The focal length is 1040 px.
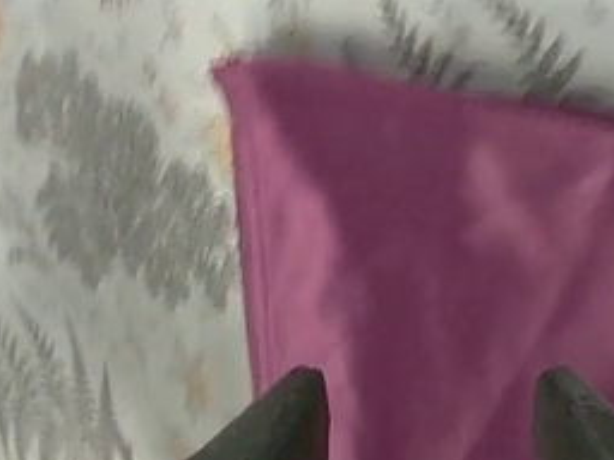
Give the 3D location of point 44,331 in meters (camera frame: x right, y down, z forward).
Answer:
(-0.108, 0.043, 0.449)

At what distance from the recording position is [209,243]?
34.9 centimetres

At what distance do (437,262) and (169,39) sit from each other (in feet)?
0.395

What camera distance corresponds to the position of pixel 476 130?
240 mm

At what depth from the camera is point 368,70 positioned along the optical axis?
0.911ft

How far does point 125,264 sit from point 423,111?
0.172 metres

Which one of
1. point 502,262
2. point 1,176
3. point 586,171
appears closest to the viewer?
point 586,171

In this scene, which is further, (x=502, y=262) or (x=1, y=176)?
(x=1, y=176)

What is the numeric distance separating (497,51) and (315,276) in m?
0.091

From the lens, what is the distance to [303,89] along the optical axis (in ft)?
0.909

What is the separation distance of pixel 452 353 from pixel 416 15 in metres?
0.090

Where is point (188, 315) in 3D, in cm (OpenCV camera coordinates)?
(-4.0, 3.0, 37.0)

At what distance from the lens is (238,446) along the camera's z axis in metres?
0.110

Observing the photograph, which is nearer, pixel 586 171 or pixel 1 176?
pixel 586 171

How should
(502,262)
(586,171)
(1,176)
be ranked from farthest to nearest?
(1,176) > (502,262) > (586,171)

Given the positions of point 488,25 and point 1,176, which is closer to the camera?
point 488,25

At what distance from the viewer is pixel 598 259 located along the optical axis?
23.7 centimetres

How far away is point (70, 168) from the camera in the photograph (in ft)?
1.309

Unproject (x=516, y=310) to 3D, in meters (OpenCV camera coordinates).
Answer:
(0.053, 0.020, 0.258)

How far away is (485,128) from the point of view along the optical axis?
0.238 metres

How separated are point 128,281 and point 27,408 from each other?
0.124 metres

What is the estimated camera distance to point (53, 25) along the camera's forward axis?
381 mm

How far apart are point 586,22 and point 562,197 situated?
4.1 centimetres
